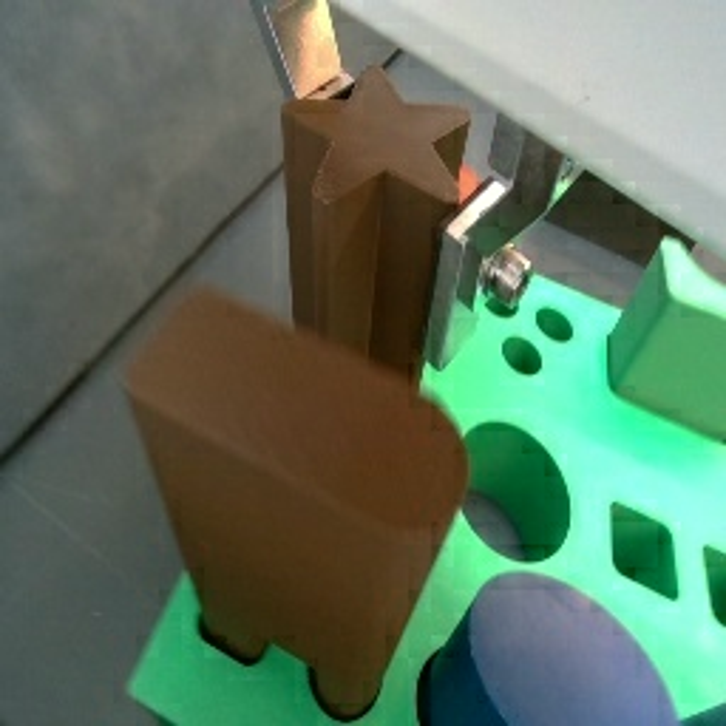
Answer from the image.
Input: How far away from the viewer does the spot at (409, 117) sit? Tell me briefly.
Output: The camera sees the spot at (409, 117) at a depth of 0.120m.
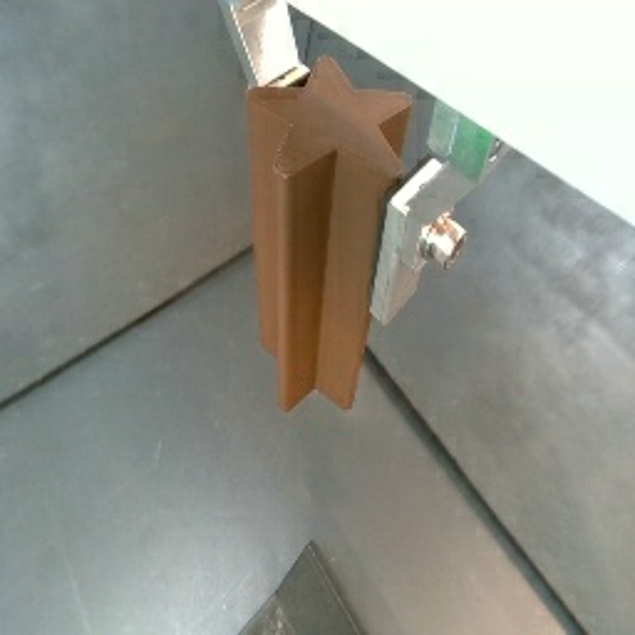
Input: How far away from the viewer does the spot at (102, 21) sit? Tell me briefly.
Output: The camera sees the spot at (102, 21) at a depth of 0.303m.
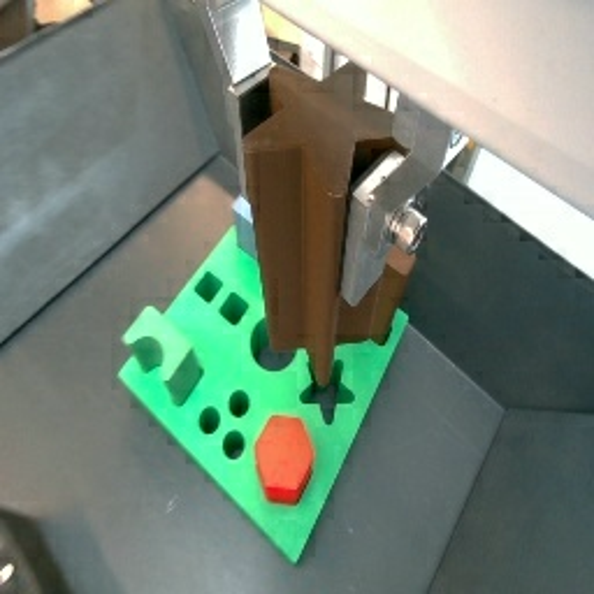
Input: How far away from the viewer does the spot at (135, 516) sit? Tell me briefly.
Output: The camera sees the spot at (135, 516) at a depth of 0.373m.
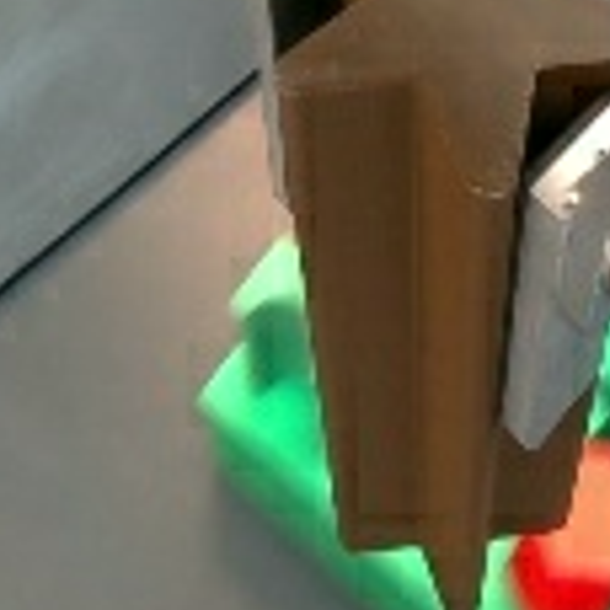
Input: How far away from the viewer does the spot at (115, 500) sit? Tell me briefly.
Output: The camera sees the spot at (115, 500) at a depth of 0.460m.
